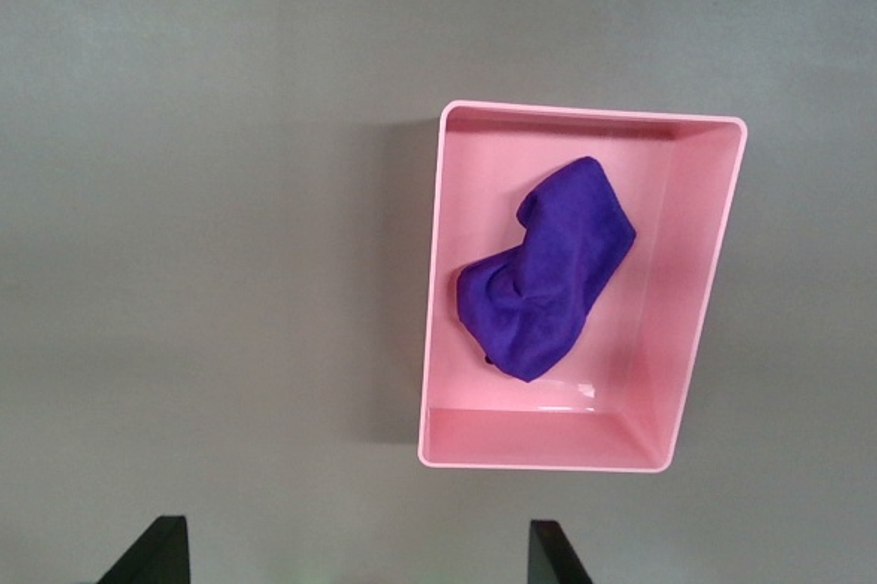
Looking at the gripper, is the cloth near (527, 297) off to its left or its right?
From what I can see, right.
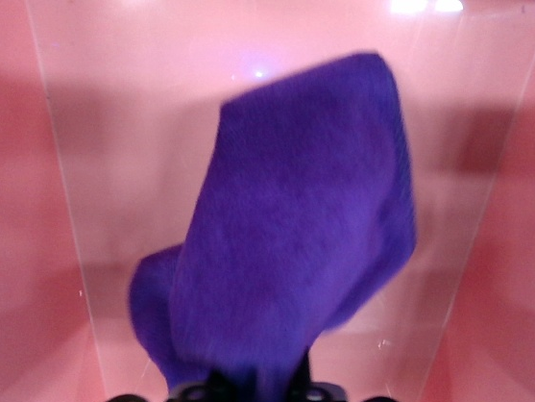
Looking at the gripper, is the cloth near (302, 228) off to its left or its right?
From what I can see, right.
